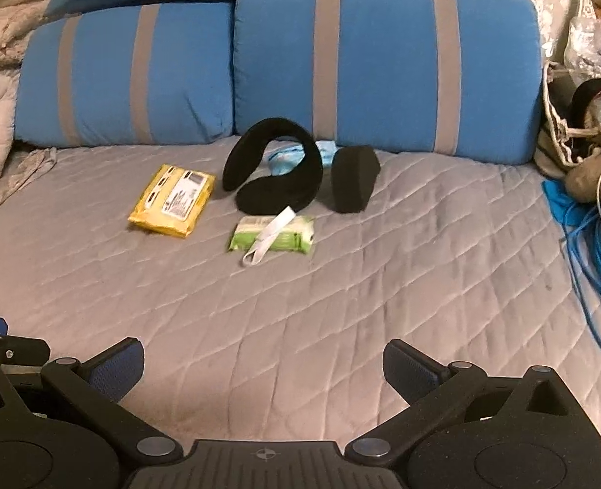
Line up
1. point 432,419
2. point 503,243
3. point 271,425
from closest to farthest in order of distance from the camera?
point 432,419
point 271,425
point 503,243

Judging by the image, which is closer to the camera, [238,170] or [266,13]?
[238,170]

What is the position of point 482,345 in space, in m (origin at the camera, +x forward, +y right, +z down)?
(0.317, 0.179, 0.096)

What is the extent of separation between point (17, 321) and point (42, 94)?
61.3cm

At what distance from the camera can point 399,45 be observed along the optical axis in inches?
21.73

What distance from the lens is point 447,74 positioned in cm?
54.9

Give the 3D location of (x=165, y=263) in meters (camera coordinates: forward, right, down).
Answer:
(0.433, -0.166, 0.023)

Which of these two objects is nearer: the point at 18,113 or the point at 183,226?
the point at 183,226

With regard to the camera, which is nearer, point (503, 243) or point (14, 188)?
point (503, 243)

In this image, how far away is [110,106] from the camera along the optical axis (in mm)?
685

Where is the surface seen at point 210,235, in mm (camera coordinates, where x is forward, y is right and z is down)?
(480, -120, -12)

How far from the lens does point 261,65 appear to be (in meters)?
0.627

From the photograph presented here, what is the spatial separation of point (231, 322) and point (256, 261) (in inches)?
3.66

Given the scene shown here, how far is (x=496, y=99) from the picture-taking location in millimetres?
543

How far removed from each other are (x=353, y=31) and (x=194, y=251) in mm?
459

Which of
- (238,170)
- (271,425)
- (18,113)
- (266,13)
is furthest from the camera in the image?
(18,113)

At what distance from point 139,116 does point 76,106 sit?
0.174 meters

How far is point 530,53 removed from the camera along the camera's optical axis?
19.57 inches

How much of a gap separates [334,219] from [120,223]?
0.316 metres

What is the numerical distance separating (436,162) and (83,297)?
0.558 meters

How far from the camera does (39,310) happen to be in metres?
0.367

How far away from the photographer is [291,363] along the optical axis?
318mm

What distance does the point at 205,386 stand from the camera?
304 mm
